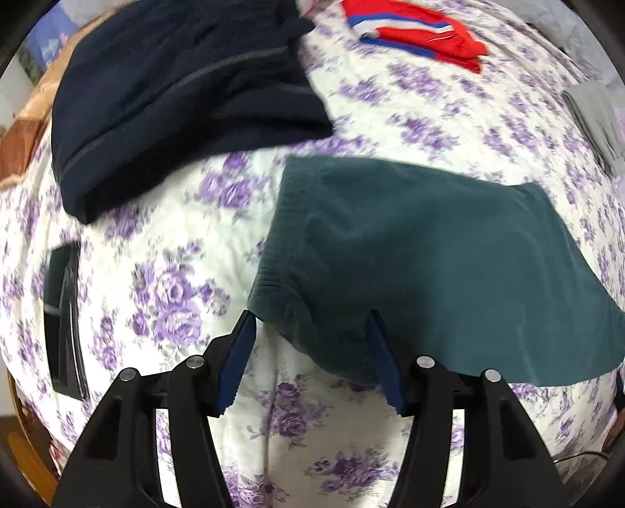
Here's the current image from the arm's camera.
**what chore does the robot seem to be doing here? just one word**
folding

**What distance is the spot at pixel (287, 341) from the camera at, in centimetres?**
14 cm.

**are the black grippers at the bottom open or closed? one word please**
open

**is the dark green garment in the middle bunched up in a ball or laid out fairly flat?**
it's laid out fairly flat.

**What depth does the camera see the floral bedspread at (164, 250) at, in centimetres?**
14 cm.

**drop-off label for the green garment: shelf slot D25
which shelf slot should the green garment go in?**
shelf slot D25

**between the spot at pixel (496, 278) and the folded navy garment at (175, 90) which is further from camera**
The spot at pixel (496, 278).

